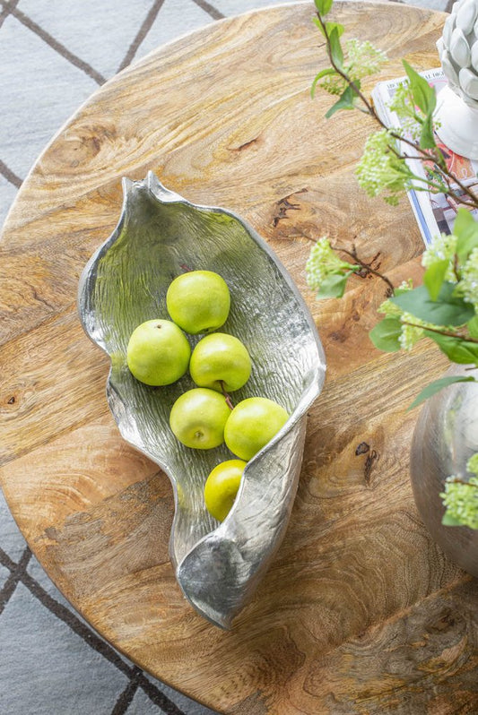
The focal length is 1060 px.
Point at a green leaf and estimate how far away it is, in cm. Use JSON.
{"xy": [436, 307], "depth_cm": 80.5}
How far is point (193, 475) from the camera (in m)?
1.30
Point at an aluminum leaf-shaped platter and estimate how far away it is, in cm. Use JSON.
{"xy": [273, 377], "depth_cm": 131.5}
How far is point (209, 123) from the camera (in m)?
1.45
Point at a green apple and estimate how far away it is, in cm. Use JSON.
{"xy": [158, 352], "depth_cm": 126.4}
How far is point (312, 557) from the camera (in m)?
1.30
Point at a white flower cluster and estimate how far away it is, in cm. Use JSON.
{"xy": [382, 167], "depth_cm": 87.8}
